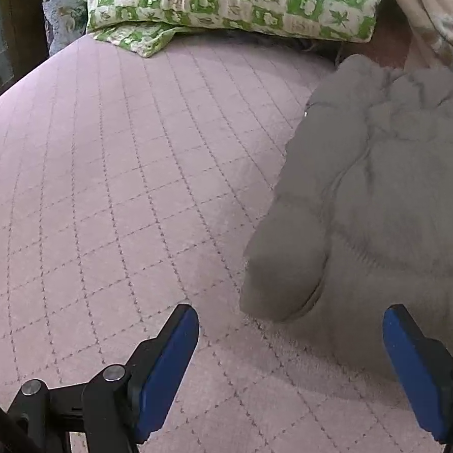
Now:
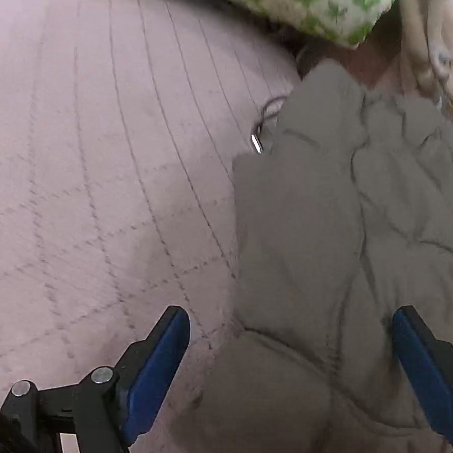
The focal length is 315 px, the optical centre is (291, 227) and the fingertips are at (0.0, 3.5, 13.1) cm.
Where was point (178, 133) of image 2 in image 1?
[244, 138]
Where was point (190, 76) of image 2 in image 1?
[246, 98]
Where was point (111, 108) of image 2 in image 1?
[192, 133]
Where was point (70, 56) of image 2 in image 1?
[152, 104]
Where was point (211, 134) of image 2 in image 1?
[269, 133]
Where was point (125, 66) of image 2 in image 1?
[195, 102]
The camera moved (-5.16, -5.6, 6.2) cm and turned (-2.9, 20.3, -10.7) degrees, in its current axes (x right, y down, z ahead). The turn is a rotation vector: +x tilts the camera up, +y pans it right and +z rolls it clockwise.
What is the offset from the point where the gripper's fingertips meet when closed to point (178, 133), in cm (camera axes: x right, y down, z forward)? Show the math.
Same point in image 1: (244, 138)
Lens distortion: noticeable, but triangulation still works here
Corrected for the turn = (244, 138) rotated by (2.9, -20.3, 10.7) degrees = (139, 89)
Disparity in y = 89 − 133 = -44 px
Pixels from centre = 89 − 227 = -138 px
Depth = (focal length × move down − pixels from centre × move ahead) / disparity = (315 × (-5.6) − (-138) × 6.2) / (-44) = (-1764 − (-855.6)) / (-44) = -908.4 / (-44) = 20.6 cm
Right of the camera ≈ -8.0 cm
Down from the camera ≈ -6.6 cm
Offset = (right, down, depth) − fingertips = (-8.0, -6.6, 20.6) − (0.0, 3.5, 13.1) = (-8.0, -10.1, 7.5) cm
Between the fingers? no
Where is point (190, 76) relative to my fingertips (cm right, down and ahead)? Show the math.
Same point in image 1: (246, 98)
Lens distortion: too large to triangulate
Depth by eye ≈ 25.3 cm
Right of the camera ≈ -9.3 cm
Down from the camera ≈ -13.8 cm
Offset = (right, down, depth) − fingertips = (-9.3, -13.8, 25.3) − (0.0, 3.5, 13.1) = (-9.3, -17.3, 12.2) cm
Between the fingers? no
